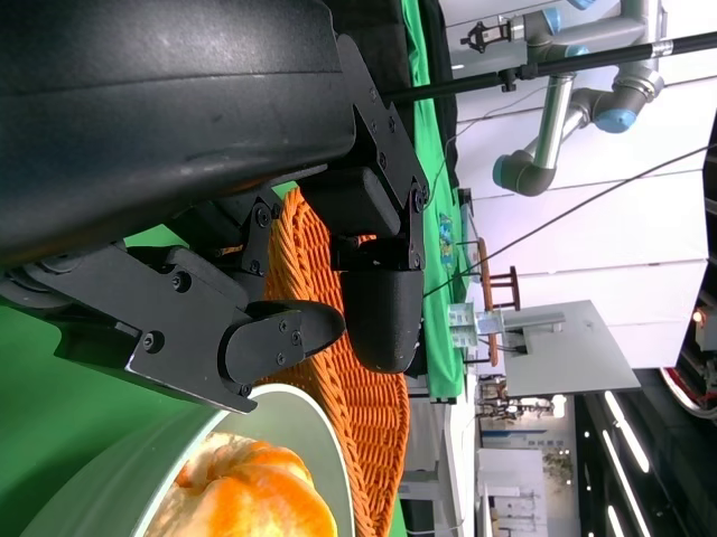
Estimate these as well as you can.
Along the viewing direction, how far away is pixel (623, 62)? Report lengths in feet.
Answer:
about 2.3 ft
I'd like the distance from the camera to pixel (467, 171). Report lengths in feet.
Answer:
about 6.5 ft
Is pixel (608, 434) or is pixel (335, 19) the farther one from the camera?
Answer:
pixel (608, 434)
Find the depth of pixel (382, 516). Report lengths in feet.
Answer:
about 1.2 ft
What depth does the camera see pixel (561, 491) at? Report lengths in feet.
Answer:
about 15.5 ft
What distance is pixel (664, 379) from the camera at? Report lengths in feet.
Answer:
about 14.1 ft
